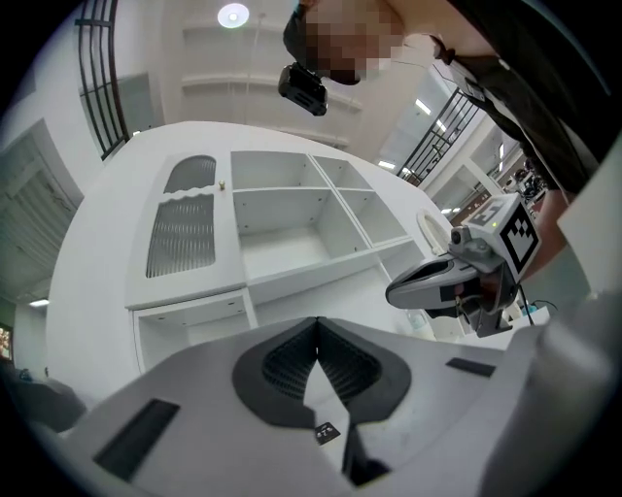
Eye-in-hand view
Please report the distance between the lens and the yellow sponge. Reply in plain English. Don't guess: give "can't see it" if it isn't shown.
can't see it
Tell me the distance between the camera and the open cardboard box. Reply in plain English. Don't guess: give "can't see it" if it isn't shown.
can't see it
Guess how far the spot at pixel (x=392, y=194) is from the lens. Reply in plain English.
The distance between the lens and the spot at pixel (x=392, y=194) is 1.353 meters.
